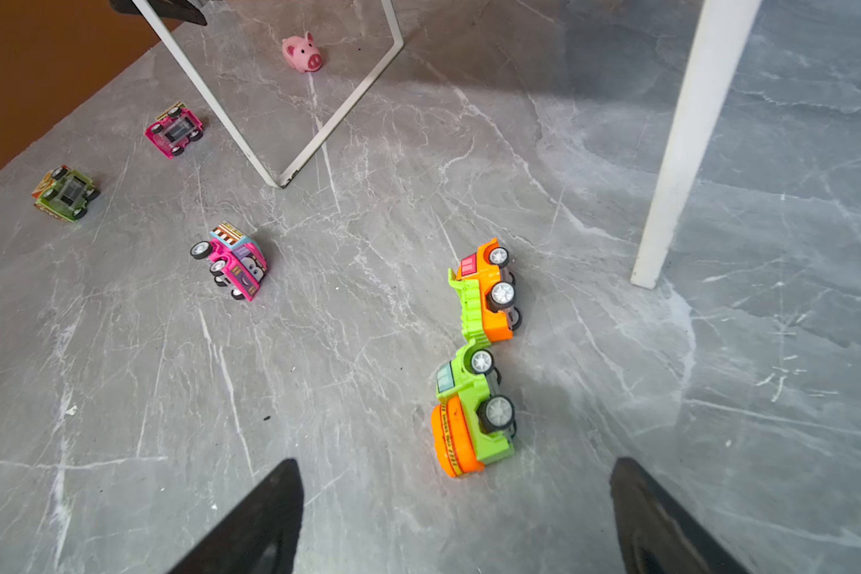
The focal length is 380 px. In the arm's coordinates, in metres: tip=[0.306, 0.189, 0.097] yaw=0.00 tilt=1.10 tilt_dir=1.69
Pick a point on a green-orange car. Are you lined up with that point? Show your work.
Green-orange car: at (471, 411)
Going straight down, the gripper lands at: (496, 507)
Offset right in the image ≈ -0.006 m
Offset up in the image ≈ 0.032 m
Image right, in the arm's axes = (cos(yaw), sin(yaw)) = (cos(0.00), sin(0.00)) = (1.000, 0.000)
Image up, in the arm's axes = (-sin(yaw), cos(yaw)) = (0.000, 1.000)
Move = offset right * image right + offset up * image up = -0.006 * (1.000, 0.000) + 0.032 * (0.000, 1.000) = (-0.006, 0.032) m
New position = tip + move = (0.306, 0.189) + (-0.006, 0.032) = (0.300, 0.221) m
Length of the move = sqrt((-0.006)^2 + 0.032^2) = 0.033 m
Lined up (within 0.02 m)? 0.033 >= 0.02, so no
